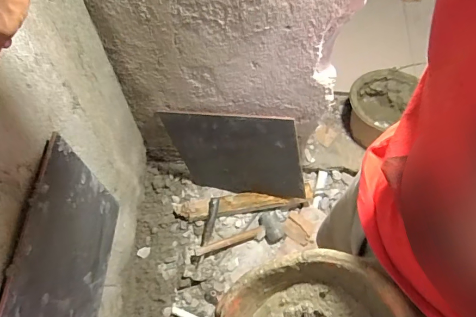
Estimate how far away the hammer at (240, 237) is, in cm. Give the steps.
Edge pixels: (197, 258), (278, 216)
Actual size across the line of sight ≈ 31.2 cm
Size in the image = sqrt((278 - 197)^2 + (258 - 216)^2) = 91 px
Focal length ≈ 380 px
Distance = focal length * actual size / size in the image = 380 * 31.2 / 91 = 130.3 cm
